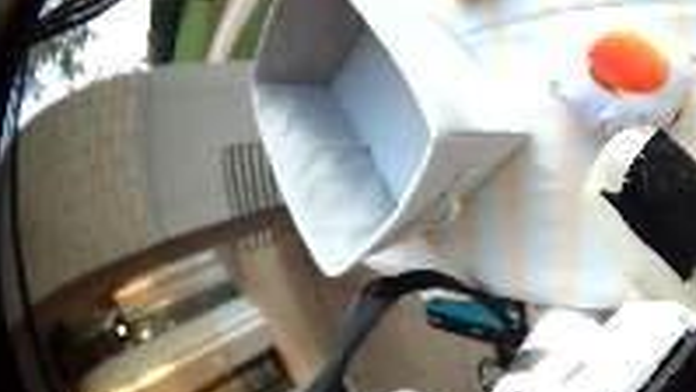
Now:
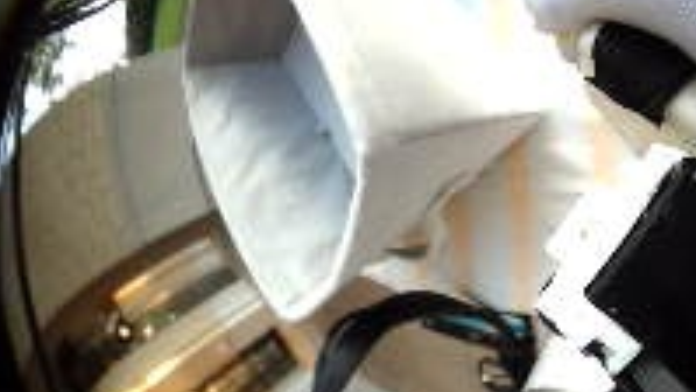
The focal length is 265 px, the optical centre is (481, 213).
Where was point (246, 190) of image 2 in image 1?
[304, 183]
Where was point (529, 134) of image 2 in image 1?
[518, 151]
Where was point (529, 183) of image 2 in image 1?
[518, 191]
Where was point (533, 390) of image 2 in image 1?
[527, 350]
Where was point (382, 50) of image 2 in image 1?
[440, 94]
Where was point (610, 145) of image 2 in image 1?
[573, 157]
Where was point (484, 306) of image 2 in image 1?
[484, 291]
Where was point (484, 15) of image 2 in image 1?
[491, 70]
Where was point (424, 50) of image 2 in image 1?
[457, 95]
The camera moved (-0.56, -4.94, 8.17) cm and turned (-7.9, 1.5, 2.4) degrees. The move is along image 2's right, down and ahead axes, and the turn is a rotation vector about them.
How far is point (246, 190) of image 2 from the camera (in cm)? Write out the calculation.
Match in image 1: (304, 183)
Lens distortion: too large to triangulate
Depth by eye: about 20.6 cm
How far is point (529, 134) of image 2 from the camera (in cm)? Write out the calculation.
Match in image 1: (518, 151)
Lens distortion: small
Corrected for the turn = (518, 151) rotated by (7.9, -1.5, -2.4) degrees = (509, 110)
Shift in y = 110 - 134 = -24 px
Pixels from centre = 110 - 213 = -103 px
Depth = (focal length * move down - pixels from centre * move ahead) / shift = (265 * (-4.94) - (-103) * 8.17) / (-24) = (-1309.1 - (-841.51)) / (-24) = -467.59 / (-24) = 19.5 cm
